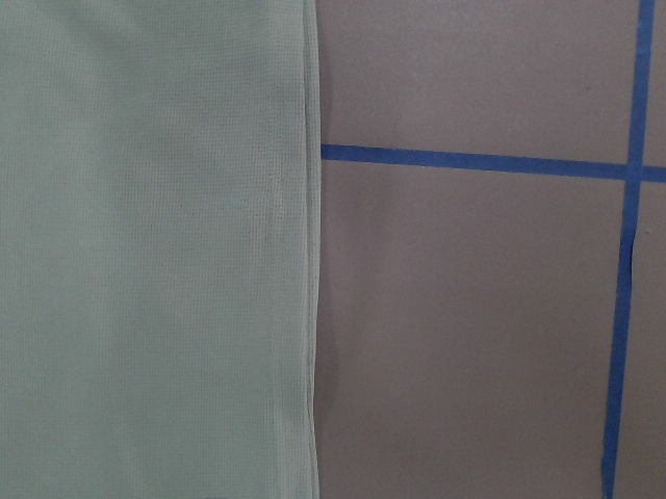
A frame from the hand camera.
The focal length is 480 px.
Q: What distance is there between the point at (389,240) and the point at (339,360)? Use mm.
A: 83 mm
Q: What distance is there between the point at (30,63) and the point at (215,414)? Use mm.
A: 248 mm
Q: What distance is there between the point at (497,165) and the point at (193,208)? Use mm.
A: 195 mm
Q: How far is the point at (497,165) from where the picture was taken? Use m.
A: 0.307 m
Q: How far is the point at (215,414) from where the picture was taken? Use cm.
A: 30.3 cm
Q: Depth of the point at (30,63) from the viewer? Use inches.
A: 11.8 in
